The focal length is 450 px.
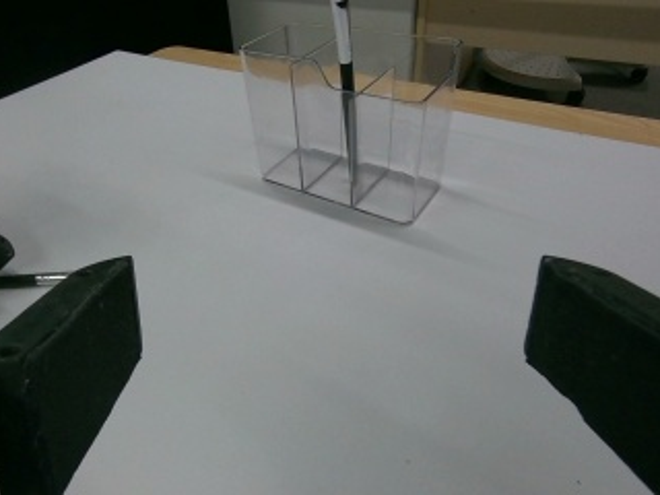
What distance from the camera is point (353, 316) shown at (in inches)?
9.67

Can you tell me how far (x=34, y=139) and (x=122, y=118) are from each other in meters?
0.09

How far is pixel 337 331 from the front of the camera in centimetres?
23.9

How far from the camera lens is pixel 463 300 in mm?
253

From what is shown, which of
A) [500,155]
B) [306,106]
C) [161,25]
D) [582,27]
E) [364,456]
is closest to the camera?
[364,456]

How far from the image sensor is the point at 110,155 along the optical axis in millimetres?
395

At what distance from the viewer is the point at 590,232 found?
0.29 m

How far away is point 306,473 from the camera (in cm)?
18.4

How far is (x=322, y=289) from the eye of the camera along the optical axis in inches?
10.28

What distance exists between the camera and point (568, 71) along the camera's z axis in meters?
1.74

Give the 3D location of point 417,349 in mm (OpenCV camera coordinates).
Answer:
(43, 51, 228)

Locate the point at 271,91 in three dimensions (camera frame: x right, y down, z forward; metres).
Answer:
(-0.039, -0.102, 0.291)

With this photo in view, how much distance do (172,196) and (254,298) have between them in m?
0.13

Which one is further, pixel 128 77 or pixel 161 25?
pixel 161 25

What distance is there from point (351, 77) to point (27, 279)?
0.24 meters

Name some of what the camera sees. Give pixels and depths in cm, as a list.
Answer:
- thin black-and-white pen-like stick [347, 93]: 26.0 cm

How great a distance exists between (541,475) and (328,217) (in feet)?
0.62

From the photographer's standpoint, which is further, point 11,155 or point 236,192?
point 11,155
